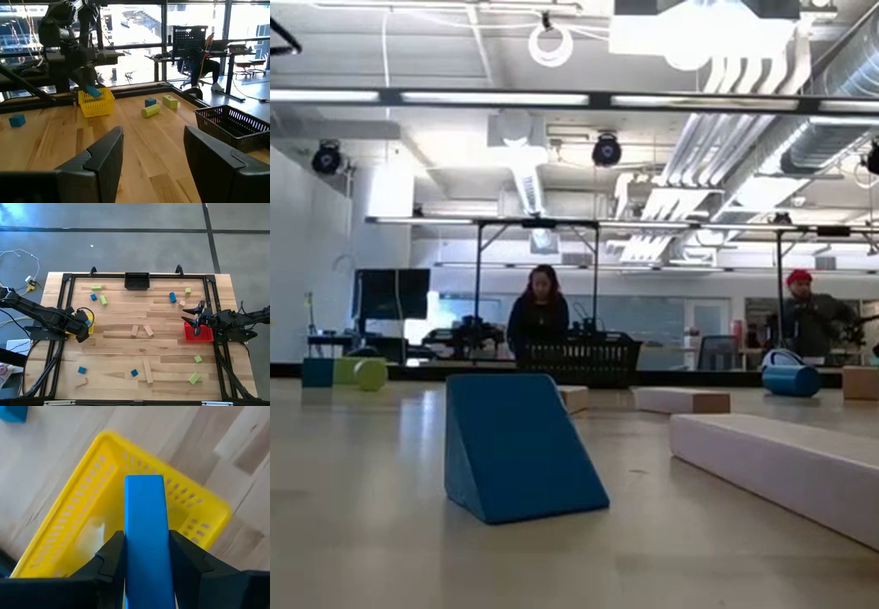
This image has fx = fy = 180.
Q: Camera-wise, the blue bar at x=145, y=519 or point x=79, y=415, which is closer?
a. the blue bar at x=145, y=519
b. point x=79, y=415
A: a. the blue bar at x=145, y=519
Q: Camera-wise, the yellow bin at x=83, y=527 or point x=47, y=526, which is closer?
a. point x=47, y=526
b. the yellow bin at x=83, y=527
A: a. point x=47, y=526
Q: Camera-wise, point x=173, y=476 or point x=258, y=472, which is closer?
a. point x=173, y=476
b. point x=258, y=472
A: a. point x=173, y=476
Q: Find the distance between point x=33, y=442 and the camera.
a. 20 cm
b. 34 cm
c. 94 cm
d. 56 cm
A: a. 20 cm
